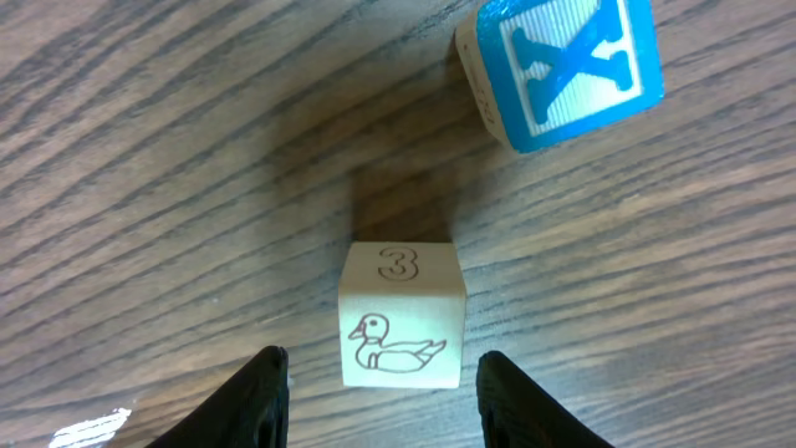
How broad is the duck cube at (402, 281)? Reply in plain English.

1.2 inches, roughly.

